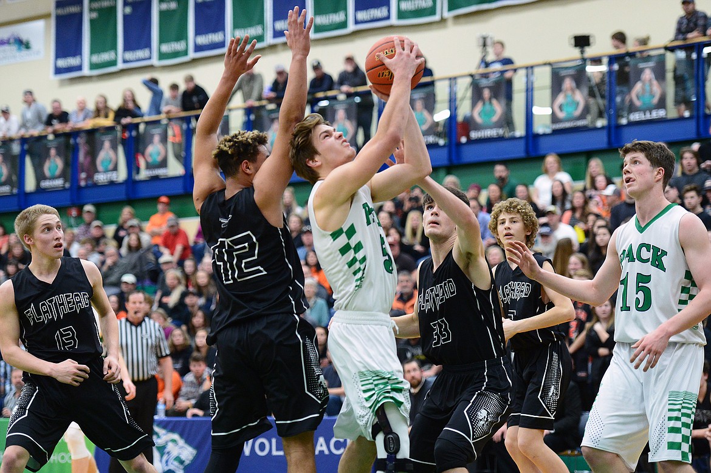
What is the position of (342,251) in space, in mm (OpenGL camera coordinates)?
(-71, -79, -4680)

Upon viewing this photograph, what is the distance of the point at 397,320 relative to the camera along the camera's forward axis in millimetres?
6023

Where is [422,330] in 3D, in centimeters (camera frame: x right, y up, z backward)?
(43, -61, -558)

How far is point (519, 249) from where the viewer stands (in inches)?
218

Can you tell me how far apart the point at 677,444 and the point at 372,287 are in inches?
77.6

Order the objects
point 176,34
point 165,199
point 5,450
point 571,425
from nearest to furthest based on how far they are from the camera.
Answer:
point 5,450, point 571,425, point 165,199, point 176,34

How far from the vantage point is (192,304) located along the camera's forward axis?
13.9 metres

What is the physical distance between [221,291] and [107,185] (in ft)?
48.6

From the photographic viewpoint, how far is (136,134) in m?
18.5

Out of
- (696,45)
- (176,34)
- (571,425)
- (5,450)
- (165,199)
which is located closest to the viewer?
(5,450)

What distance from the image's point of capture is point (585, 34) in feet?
51.2

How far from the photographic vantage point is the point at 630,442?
5.23 metres

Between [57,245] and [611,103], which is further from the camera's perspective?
[611,103]

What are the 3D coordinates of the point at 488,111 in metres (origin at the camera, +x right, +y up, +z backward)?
(2.35, 2.21, -15.27)

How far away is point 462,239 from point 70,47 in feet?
65.9

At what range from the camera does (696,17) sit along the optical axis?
13.9 metres

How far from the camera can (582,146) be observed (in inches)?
576

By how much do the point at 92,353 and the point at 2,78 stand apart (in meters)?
20.5

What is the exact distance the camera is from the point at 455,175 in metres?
16.4

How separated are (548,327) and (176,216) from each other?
13.7 metres

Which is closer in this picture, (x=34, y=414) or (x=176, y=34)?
(x=34, y=414)

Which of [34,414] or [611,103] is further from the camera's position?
[611,103]

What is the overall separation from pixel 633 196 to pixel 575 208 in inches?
288
